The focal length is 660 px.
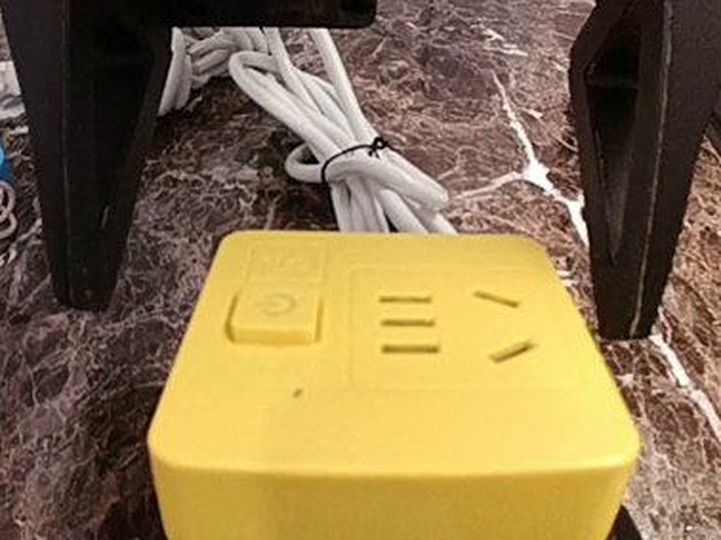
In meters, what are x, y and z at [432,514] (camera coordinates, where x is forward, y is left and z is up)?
(0.073, -0.008, -0.028)

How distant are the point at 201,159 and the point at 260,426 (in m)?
0.243

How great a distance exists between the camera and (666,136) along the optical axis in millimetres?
96

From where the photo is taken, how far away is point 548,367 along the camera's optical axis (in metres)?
0.085

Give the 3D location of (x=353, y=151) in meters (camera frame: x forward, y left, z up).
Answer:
(0.259, 0.003, 0.047)

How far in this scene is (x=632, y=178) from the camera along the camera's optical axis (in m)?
0.104

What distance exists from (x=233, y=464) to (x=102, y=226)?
0.208 ft

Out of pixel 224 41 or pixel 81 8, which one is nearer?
pixel 81 8

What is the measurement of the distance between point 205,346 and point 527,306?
48mm

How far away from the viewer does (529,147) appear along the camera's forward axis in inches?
12.27

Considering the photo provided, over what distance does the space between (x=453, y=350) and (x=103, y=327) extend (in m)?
0.168

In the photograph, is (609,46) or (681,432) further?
(681,432)

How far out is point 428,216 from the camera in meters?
0.253

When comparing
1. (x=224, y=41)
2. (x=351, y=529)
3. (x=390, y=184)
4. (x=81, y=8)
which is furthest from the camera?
(x=224, y=41)

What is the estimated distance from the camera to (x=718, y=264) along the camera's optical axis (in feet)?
0.833

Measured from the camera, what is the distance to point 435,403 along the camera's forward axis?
0.079 m

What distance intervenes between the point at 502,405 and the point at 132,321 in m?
0.176

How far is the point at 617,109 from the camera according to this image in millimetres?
131

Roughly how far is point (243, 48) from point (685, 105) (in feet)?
0.838

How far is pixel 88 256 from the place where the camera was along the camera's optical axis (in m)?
0.108

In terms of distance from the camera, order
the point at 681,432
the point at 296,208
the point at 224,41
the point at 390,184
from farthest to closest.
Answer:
the point at 224,41 → the point at 296,208 → the point at 390,184 → the point at 681,432

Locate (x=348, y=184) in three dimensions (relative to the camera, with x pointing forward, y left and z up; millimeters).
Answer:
(257, 5, 34)
